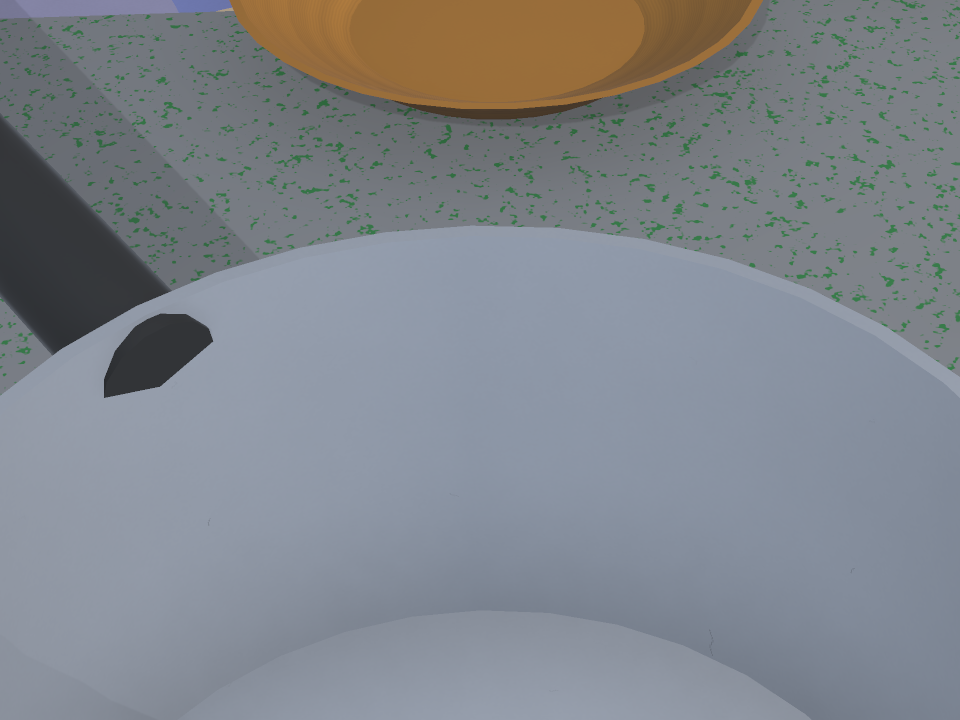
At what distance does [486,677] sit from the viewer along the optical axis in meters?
0.345

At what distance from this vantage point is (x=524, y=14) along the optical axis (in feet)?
1.783

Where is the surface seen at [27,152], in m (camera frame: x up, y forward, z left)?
(0.036, 0.313, 0.079)

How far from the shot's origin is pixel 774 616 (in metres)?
0.330

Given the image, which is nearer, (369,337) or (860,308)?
(369,337)

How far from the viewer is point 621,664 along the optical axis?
34.7 cm

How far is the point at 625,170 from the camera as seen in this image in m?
0.485

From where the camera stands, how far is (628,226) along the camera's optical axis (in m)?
0.465

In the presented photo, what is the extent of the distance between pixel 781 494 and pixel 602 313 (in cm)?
4.5

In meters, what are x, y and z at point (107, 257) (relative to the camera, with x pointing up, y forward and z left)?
(0.017, 0.295, 0.062)

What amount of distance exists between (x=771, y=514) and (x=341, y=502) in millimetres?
79

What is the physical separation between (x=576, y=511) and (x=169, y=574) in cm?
7.7

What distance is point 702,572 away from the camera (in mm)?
336

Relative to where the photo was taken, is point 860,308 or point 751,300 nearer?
point 751,300

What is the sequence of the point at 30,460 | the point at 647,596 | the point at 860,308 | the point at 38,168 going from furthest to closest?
the point at 860,308, the point at 647,596, the point at 38,168, the point at 30,460

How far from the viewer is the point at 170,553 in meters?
0.316

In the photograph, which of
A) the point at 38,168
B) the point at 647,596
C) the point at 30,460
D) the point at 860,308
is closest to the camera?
the point at 30,460

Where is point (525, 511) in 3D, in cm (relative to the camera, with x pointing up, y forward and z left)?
(-2.9, 34.0, -0.9)

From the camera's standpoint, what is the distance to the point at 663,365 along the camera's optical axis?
31.1cm

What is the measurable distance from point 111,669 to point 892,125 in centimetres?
28.5

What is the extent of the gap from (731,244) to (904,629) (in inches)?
6.88

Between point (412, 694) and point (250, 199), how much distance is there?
17.9 centimetres
